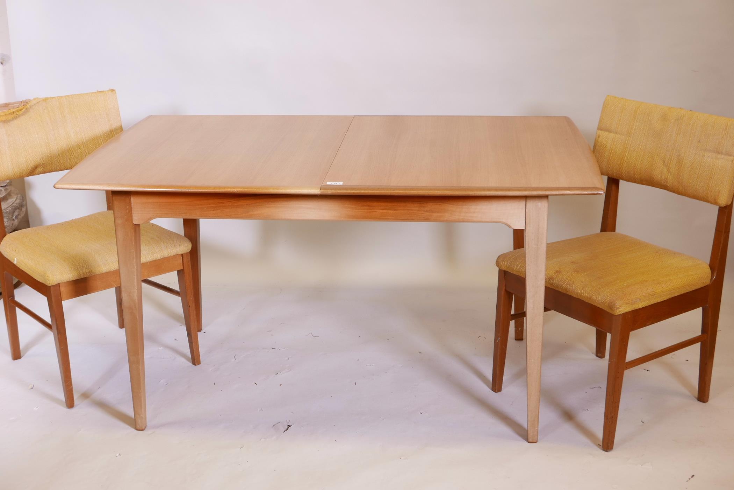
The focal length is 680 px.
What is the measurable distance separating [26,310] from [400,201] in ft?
4.66

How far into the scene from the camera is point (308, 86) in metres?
3.19

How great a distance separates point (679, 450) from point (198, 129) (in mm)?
1878

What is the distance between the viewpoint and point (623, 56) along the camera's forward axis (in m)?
3.02

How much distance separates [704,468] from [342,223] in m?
1.95

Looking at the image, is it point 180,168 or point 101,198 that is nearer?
point 180,168

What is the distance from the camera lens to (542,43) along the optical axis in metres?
3.04

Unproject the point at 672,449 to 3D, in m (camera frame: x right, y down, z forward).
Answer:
(0.92, 0.62, 2.06)

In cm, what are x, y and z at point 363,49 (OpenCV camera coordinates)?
(-2, -89, 312)

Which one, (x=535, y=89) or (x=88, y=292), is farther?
(x=535, y=89)

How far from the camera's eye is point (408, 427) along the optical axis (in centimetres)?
219

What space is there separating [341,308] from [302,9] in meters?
1.36

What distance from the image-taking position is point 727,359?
2.58m

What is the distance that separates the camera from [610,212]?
2.46m

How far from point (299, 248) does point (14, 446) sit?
161 cm

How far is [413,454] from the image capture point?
206 centimetres

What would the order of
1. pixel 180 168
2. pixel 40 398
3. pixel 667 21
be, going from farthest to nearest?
1. pixel 667 21
2. pixel 40 398
3. pixel 180 168

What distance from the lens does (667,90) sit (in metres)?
3.05

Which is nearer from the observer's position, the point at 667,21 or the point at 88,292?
the point at 88,292

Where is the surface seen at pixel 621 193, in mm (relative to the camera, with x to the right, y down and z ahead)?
(1202, -245, 3230)

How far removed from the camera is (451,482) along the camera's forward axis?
1.93m

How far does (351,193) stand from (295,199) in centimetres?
19

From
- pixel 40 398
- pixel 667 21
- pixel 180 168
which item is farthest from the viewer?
pixel 667 21
